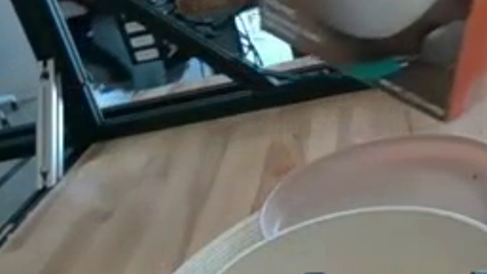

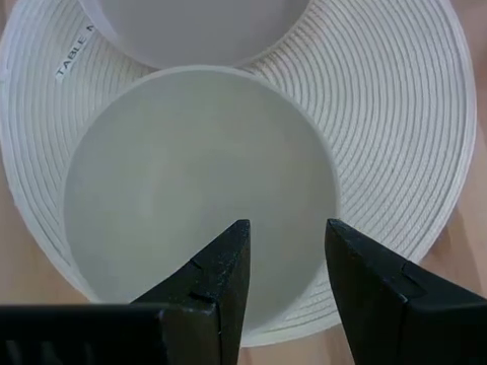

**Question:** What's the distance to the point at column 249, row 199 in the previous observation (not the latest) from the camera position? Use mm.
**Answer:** I'd estimate 407 mm.

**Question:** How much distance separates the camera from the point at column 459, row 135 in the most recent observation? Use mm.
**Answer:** 243 mm from the camera.

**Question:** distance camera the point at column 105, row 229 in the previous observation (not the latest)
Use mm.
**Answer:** Approximately 432 mm.

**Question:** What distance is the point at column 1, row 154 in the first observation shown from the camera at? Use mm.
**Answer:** The depth is 670 mm.

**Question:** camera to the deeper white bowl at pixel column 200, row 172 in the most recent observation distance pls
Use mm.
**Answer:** The depth is 249 mm.

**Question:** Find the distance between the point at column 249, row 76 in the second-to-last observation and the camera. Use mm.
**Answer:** It's roughly 613 mm from the lens.

